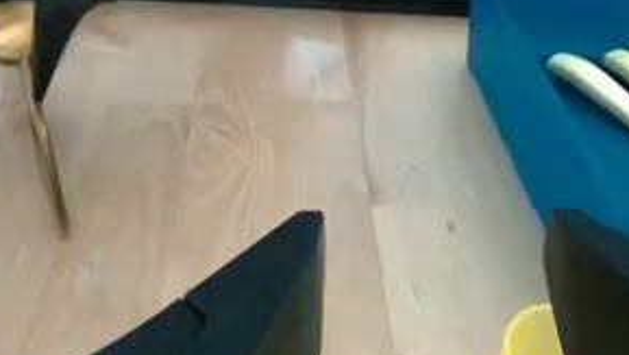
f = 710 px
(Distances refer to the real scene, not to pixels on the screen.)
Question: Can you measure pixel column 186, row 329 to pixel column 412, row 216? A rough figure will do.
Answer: 0.28 m

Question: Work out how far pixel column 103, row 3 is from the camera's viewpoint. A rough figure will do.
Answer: 0.49 m

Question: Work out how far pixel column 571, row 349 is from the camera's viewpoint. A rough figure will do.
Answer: 0.10 m

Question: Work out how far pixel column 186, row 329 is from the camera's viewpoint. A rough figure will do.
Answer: 0.07 m

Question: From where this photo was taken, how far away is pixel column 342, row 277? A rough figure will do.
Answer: 0.31 m

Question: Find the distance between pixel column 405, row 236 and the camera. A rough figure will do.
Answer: 0.33 m

